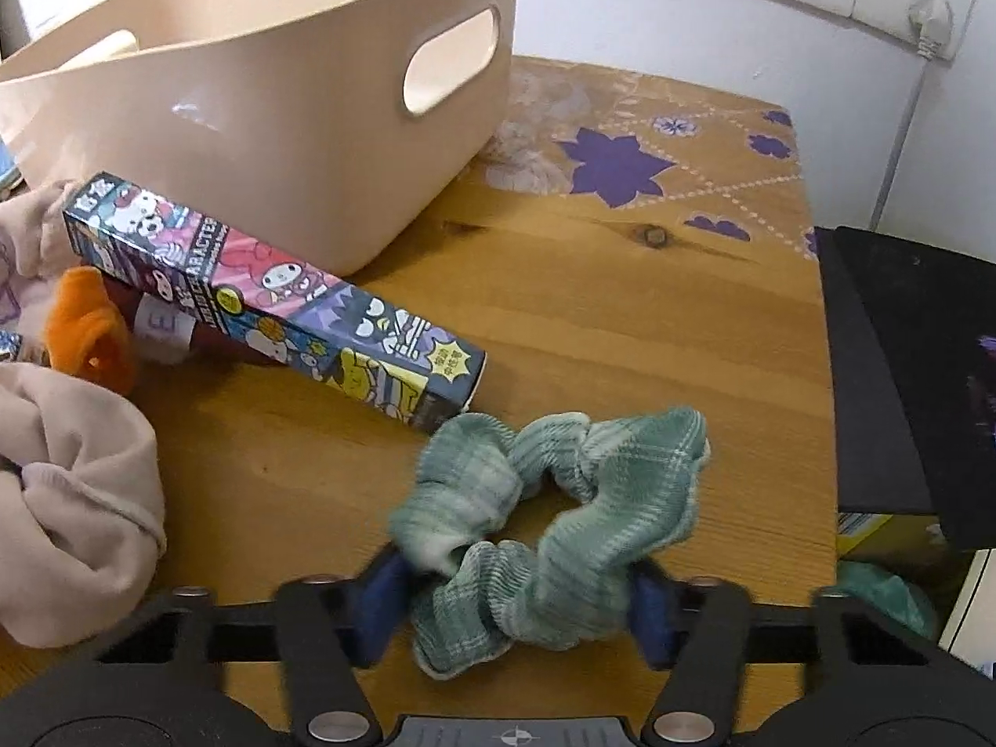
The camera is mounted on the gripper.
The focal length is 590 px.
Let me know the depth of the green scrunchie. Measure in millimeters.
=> 116 mm
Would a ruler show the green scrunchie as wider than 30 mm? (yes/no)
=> Yes
